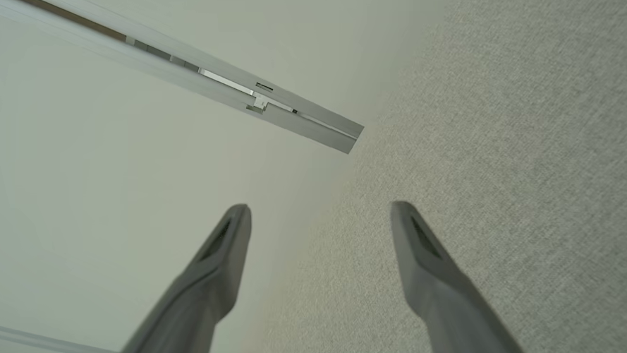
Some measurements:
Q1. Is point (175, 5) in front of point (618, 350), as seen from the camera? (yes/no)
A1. no

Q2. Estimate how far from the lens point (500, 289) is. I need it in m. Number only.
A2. 0.181

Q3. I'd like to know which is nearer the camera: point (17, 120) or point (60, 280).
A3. point (17, 120)

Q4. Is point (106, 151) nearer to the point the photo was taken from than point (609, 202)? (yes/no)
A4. no

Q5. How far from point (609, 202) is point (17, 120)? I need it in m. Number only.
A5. 0.938

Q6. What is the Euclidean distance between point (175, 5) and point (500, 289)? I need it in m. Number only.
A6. 0.676

